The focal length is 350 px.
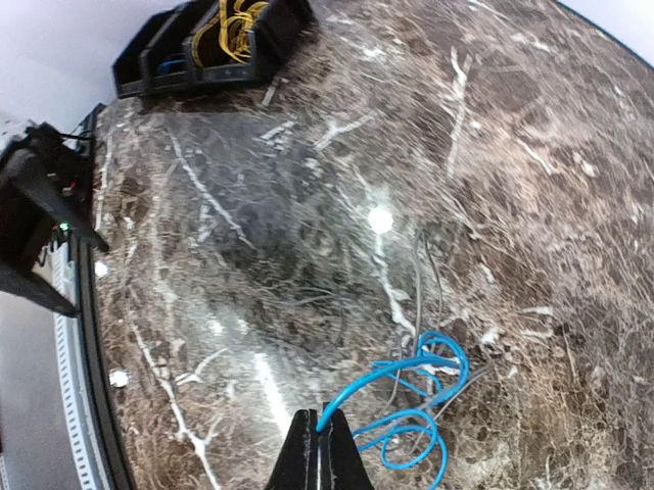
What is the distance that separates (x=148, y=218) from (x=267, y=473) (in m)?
0.324

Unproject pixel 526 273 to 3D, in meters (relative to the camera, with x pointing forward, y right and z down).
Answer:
(0.225, 0.153, 0.020)

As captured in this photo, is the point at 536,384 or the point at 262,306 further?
the point at 262,306

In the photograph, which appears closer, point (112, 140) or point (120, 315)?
point (120, 315)

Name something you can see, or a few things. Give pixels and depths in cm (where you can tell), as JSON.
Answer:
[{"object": "yellow cables", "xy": [241, 27]}, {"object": "bin", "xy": [276, 36], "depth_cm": 37.3}, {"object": "blue cable", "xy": [459, 382]}]

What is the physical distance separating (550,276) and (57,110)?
92.0cm

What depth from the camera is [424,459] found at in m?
0.208

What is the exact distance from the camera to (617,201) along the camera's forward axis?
0.682 ft

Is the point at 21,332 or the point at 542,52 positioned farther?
the point at 21,332

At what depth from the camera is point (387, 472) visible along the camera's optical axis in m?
0.214

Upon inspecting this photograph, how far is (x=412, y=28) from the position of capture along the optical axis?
1.159 feet

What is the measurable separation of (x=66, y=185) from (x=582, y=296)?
0.717 m

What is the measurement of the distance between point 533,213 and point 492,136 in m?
0.081

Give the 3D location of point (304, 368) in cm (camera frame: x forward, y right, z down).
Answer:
(26.7, -1.0, 9.7)

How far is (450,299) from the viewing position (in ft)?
0.794

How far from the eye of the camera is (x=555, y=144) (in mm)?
244

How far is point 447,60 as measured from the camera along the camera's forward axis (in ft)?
1.040

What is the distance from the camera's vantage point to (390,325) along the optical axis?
9.98 inches
